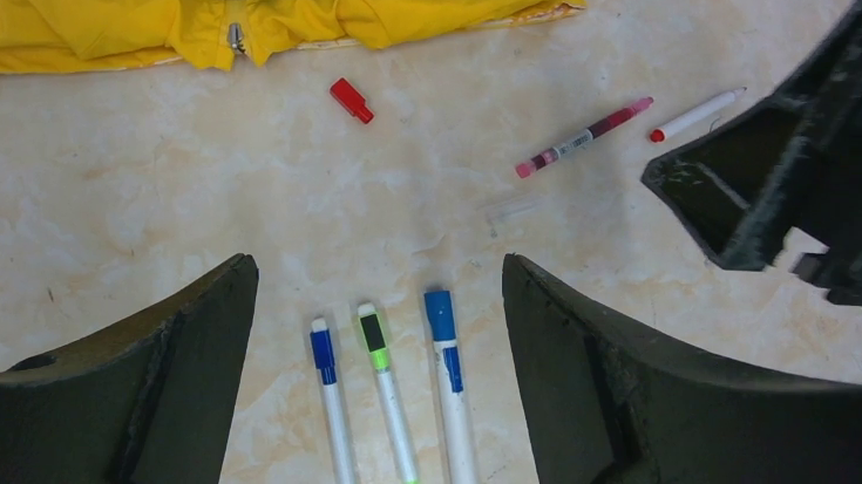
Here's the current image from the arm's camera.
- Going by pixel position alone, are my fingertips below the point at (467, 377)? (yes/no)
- no
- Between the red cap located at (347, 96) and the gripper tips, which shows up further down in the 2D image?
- the gripper tips
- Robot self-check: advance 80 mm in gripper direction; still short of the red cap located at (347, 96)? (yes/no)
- yes
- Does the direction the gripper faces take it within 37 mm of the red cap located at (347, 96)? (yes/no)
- no
